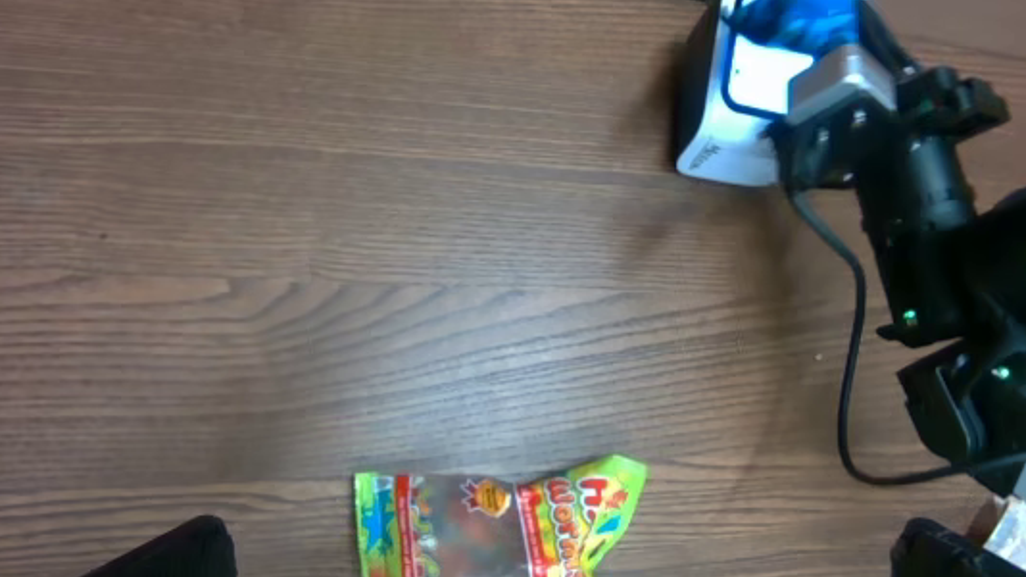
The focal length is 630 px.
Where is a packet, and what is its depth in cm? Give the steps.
Pixel: (485, 549)
Edge pixels: (362, 568), (597, 565)
Apparent size = √((597 − 362)² + (568 − 565)²) = 235 px
Actual size ≈ 14.1 cm
Depth = focal length × actual size ÷ apparent size = 630 × 14.1 ÷ 235 = 37.8 cm
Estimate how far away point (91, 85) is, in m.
0.380
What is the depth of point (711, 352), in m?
0.468
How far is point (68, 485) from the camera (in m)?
0.341
